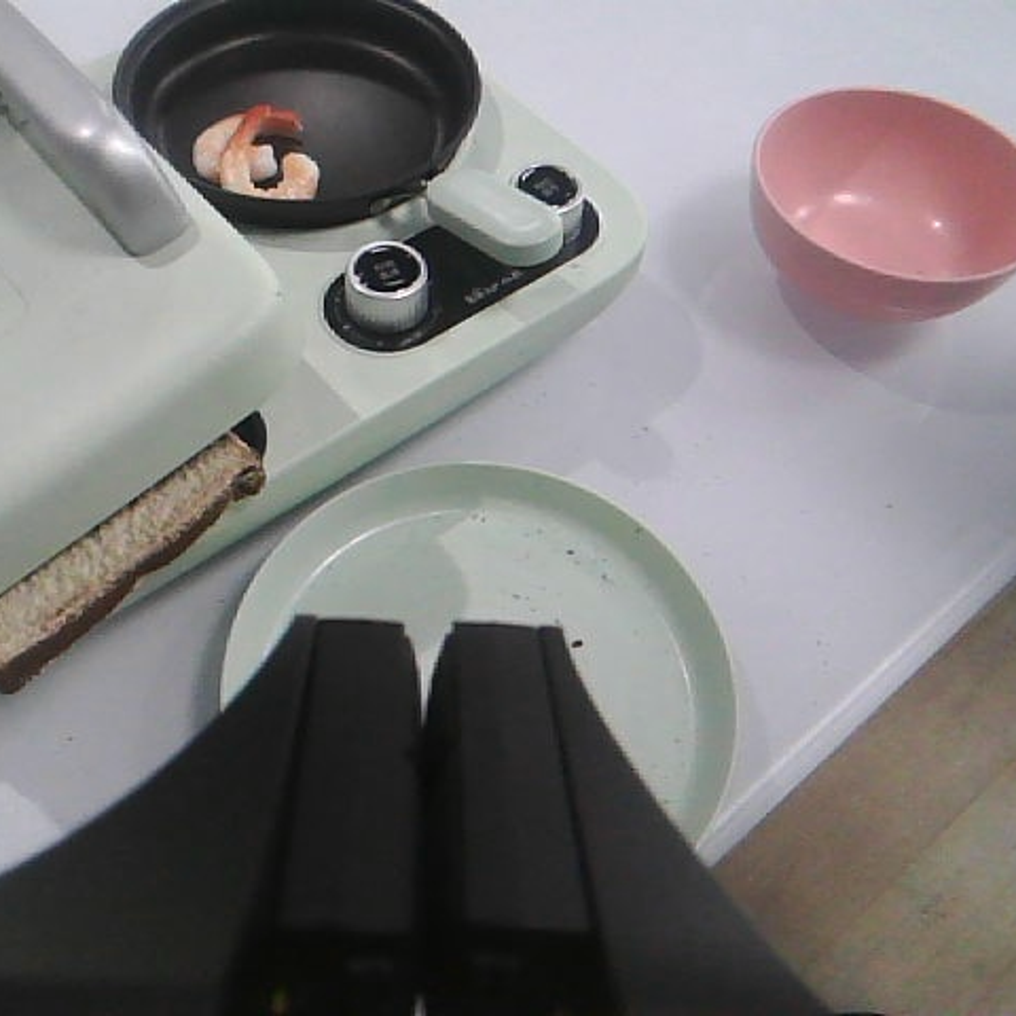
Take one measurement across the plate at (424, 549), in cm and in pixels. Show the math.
Physical size ≈ 18.1 cm
Edge pixels: (274, 553), (732, 690)
Size in the image = √((732 - 274)² + (690 - 553)²) = 478 px
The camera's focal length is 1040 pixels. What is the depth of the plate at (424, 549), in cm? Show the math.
Depth = focal length × physical size / size in the image = 1040 × 18.1 / 478 = 39.4 cm
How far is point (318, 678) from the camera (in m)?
0.102
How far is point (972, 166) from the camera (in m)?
0.516
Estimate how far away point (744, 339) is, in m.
0.509
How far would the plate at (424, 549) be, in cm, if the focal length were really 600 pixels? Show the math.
Depth = focal length × physical size / size in the image = 600 × 18.1 / 478 = 22.7 cm
